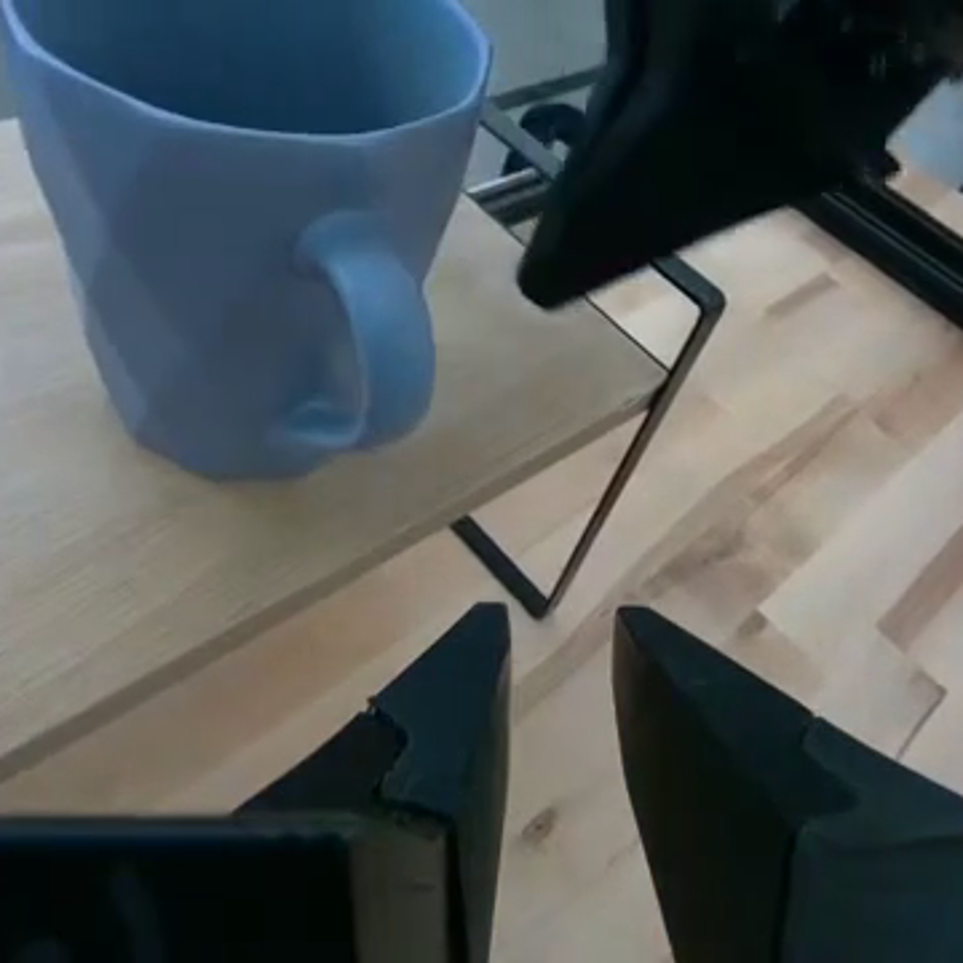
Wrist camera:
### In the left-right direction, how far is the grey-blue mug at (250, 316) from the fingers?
Left: 0.056 metres

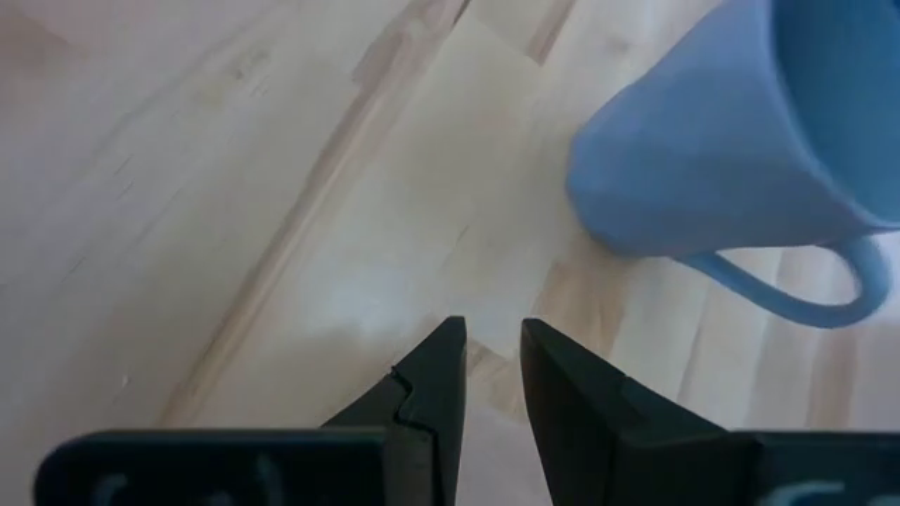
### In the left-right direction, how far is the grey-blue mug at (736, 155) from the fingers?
Right: 0.069 metres

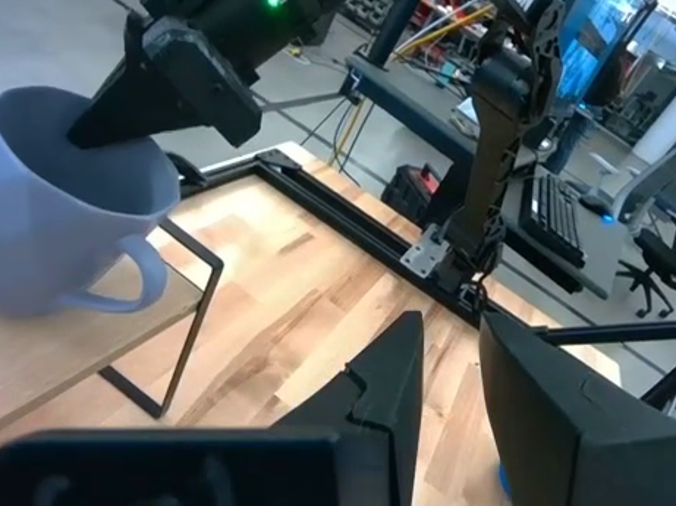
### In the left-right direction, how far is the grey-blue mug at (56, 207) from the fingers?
Left: 0.167 metres

